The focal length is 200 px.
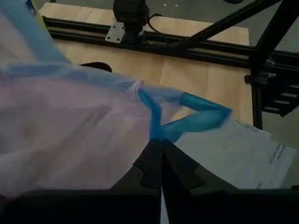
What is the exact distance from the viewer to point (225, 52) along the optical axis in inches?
24.36

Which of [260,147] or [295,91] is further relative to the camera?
[295,91]

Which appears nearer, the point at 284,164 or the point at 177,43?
the point at 284,164

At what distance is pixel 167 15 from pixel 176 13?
107mm

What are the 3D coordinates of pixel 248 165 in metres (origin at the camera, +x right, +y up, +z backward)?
(0.217, -0.116, -0.442)

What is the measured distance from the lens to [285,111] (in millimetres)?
695

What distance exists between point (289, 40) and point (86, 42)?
2.106 metres

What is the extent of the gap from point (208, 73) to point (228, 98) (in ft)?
0.305

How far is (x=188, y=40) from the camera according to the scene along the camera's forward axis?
567 millimetres

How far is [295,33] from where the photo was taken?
6.644 ft

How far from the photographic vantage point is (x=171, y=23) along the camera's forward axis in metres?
0.692

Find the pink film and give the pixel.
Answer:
(56,125)

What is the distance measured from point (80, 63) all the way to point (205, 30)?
1.197 feet

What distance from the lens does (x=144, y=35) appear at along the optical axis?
2.071 ft

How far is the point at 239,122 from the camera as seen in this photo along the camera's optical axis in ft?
1.631

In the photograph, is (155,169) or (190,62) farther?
(190,62)

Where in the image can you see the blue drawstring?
(158, 127)

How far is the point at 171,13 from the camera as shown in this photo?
2.157m

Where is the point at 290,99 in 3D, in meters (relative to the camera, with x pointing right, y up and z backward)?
(0.446, 0.038, -0.645)
